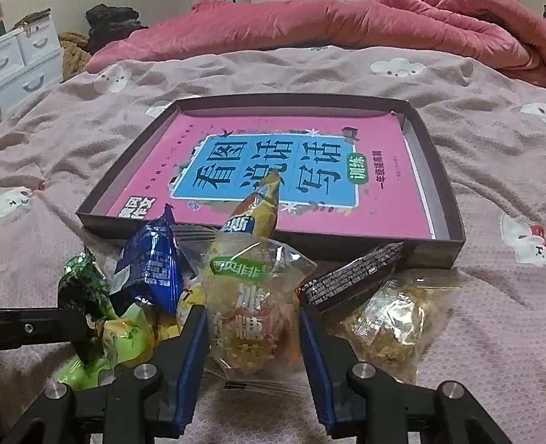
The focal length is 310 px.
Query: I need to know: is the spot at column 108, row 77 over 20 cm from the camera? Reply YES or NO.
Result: YES
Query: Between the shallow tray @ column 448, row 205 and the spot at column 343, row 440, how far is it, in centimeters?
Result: Roughly 17.8 cm.
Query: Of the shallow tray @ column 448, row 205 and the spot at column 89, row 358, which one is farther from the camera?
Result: The shallow tray @ column 448, row 205 is more distant.
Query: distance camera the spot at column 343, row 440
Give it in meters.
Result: Around 0.121 m.
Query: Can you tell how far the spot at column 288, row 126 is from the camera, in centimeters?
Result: Estimated at 34.6 cm.
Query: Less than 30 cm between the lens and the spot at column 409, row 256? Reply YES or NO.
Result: YES
